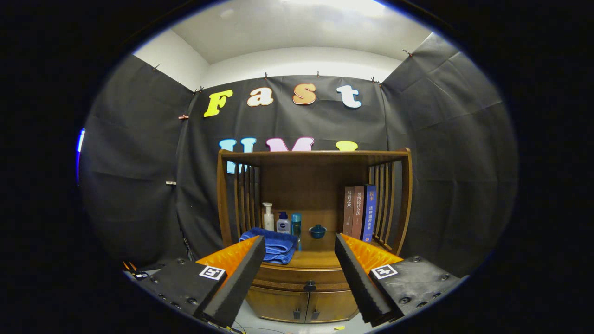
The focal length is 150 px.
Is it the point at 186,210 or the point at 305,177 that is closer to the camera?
the point at 305,177

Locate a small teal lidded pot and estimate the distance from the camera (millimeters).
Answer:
(318, 231), 592 millimeters

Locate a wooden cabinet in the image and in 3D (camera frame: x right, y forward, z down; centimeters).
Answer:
(313, 208), at (6.6, 72.2, 19.9)

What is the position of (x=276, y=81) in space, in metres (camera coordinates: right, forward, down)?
(-0.222, 1.162, -0.989)

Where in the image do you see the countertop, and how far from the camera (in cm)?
(320, 260), 41.4 cm

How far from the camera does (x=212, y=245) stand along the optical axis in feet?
3.539

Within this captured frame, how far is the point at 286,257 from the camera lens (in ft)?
1.289

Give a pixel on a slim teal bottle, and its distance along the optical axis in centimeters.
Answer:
(296, 226), 59.2 centimeters

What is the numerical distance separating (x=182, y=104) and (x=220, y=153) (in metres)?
1.269

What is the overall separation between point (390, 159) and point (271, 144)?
0.874m

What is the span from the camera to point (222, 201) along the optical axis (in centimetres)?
39.6

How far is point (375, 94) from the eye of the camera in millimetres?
1138

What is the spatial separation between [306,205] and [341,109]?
941mm

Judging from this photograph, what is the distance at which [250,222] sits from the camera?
1.999 ft

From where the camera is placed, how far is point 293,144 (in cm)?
110.6

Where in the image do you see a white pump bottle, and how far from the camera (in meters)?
(268,217), 0.607 meters

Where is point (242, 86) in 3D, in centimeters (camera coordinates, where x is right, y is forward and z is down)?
(-54.6, 115.2, -94.9)

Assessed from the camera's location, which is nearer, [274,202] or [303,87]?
[274,202]

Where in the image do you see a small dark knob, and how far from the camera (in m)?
(309, 286), 0.362 m

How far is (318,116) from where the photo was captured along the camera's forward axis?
44.36 inches

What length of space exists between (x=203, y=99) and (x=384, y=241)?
1.852 m

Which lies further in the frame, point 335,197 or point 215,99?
point 215,99

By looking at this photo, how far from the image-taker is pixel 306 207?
28.56 inches
